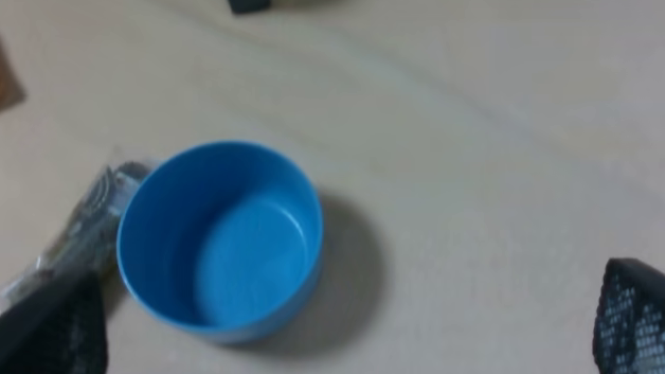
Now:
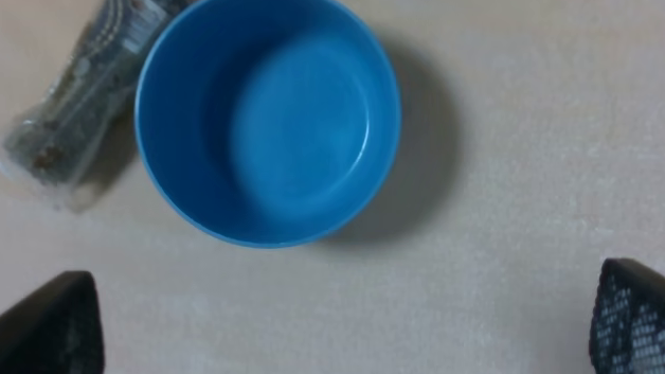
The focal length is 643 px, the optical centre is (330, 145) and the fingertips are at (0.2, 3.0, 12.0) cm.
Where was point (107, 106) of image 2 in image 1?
[94, 259]
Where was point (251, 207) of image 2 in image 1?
[213, 323]
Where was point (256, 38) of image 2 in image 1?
[214, 199]
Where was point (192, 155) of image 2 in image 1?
[163, 290]
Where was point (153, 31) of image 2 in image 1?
[132, 199]
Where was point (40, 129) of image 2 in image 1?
[38, 278]
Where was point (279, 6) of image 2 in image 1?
[229, 163]
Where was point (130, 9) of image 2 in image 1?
[115, 185]
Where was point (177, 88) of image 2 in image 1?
[150, 233]
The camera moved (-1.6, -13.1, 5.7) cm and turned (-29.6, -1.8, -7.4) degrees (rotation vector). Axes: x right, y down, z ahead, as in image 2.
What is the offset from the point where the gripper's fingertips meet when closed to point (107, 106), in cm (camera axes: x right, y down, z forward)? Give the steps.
In image 1: (94, 259)
Lens distortion: small
Without the rotation = (94, 259) rotated by (29.6, 1.8, 7.4) degrees = (114, -115)
Disparity in y = -115 - 106 = -221 px
Pixels from centre = -115 - 145 = -260 px
Depth = (focal length * move down - pixels from centre * move ahead) / disparity = (643 * (-13.1) - (-260) * 5.7) / (-221) = (-8423.3 - (-1482)) / (-221) = -6941.3 / (-221) = 31.4 cm
Right of the camera = (x - centre x) * depth / focal length = (107 - 330) * 31.4 / 643 = -10.9 cm
Down from the camera = (y - centre y) * depth / focal length = (106 - 145) * 31.4 / 643 = -1.9 cm
From the fingertips = (right, down, depth) - fingertips = (-10.9, -1.9, 31.4) - (0.2, 3.0, 12.0) = (-11.1, -4.9, 19.4) cm
Between the fingers? no
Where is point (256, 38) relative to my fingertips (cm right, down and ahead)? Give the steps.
In image 1: (214, 199)
Lens distortion: small
Without the rotation = (214, 199) rotated by (29.6, 1.8, 7.4) degrees = (241, -167)
Disparity in y = -167 - 38 = -205 px
Pixels from centre = -167 - 145 = -312 px
Depth = (focal length * move down - pixels from centre * move ahead) / disparity = (643 * (-13.1) - (-312) * 5.7) / (-205) = (-8423.3 - (-1778.4)) / (-205) = -6644.9 / (-205) = 32.4 cm
Right of the camera = (x - centre x) * depth / focal length = (256 - 330) * 32.4 / 643 = -3.7 cm
Down from the camera = (y - centre y) * depth / focal length = (38 - 145) * 32.4 / 643 = -5.4 cm
From the fingertips = (right, down, depth) - fingertips = (-3.7, -5.4, 32.4) - (0.2, 3.0, 12.0) = (-3.9, -8.4, 20.4) cm
Between the fingers? no
